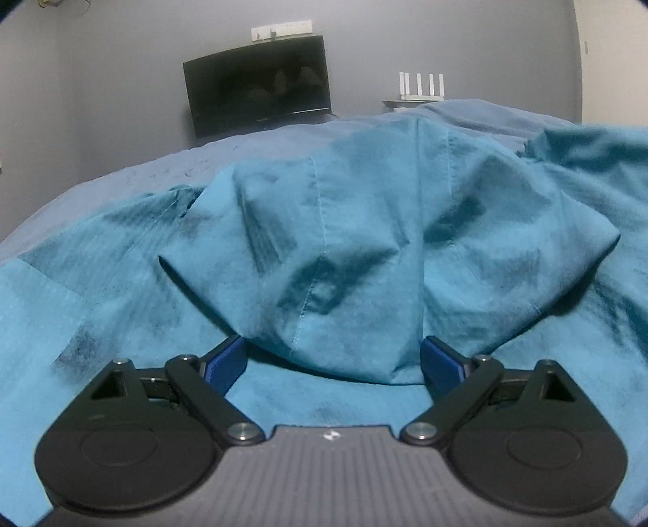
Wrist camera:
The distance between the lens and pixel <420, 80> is 152 cm.
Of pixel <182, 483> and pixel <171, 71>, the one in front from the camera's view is pixel <182, 483>.
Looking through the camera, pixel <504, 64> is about 144 cm away.
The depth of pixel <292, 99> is 143 cm.
